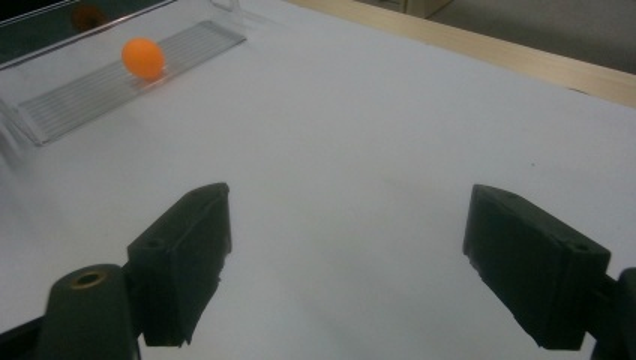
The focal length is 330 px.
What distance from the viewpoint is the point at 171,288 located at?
64 mm

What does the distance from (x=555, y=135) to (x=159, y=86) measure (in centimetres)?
38.1

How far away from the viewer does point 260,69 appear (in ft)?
1.185

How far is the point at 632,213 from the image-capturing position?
0.212m

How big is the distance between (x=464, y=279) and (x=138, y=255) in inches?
7.23

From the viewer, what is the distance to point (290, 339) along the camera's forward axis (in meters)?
0.179

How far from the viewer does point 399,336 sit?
176 mm

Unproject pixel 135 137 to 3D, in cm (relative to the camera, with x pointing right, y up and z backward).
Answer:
(-16.8, 3.9, -30.0)

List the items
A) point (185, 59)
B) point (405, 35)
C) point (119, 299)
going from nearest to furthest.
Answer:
1. point (119, 299)
2. point (185, 59)
3. point (405, 35)

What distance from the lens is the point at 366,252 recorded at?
209 mm

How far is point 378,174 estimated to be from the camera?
250mm

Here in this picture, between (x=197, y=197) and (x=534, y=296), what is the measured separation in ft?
0.272

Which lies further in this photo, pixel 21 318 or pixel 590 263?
pixel 21 318

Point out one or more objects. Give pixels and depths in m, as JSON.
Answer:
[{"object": "orange ball", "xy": [143, 59], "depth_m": 0.334}]

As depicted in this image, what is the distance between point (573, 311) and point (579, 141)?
25.2 centimetres

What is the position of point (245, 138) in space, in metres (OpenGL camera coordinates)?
(-0.064, 0.036, -0.288)

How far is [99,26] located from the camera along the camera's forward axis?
1.192ft
